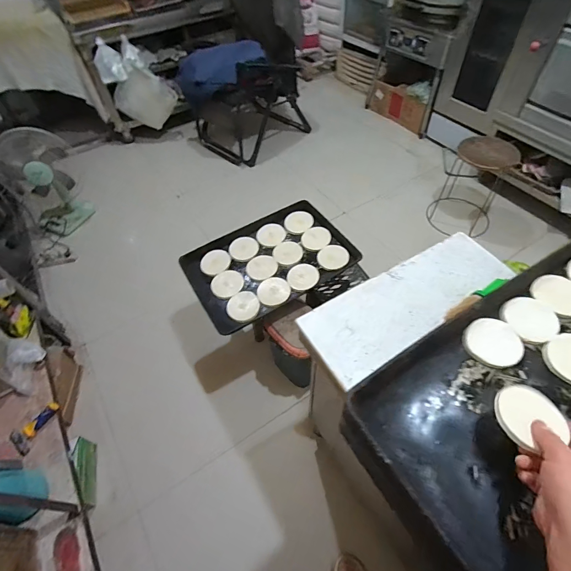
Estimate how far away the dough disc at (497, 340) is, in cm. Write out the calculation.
Edge pixels: (462, 344), (523, 344)
True size ≈ 9.9 cm
Size in the image = 523 - 462 = 61 px
Focal length ≈ 340 px
Depth = focal length · true size / size in the image = 340 · 9.9 / 61 = 55.2 cm
